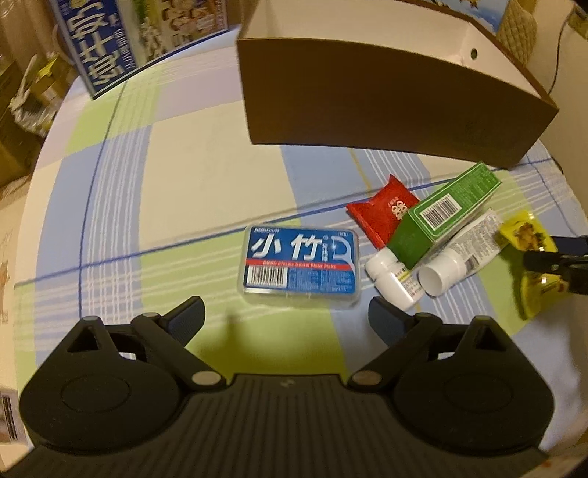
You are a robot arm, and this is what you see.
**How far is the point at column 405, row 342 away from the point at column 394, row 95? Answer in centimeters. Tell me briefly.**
20.5 cm or so.

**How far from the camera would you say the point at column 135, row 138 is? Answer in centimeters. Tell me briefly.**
I'd say 27.8 cm.

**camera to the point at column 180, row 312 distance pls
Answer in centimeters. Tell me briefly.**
Estimated at 11.0 cm.

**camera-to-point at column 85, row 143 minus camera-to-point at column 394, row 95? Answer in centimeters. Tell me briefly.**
The point at column 85, row 143 is farther by 7.9 cm.

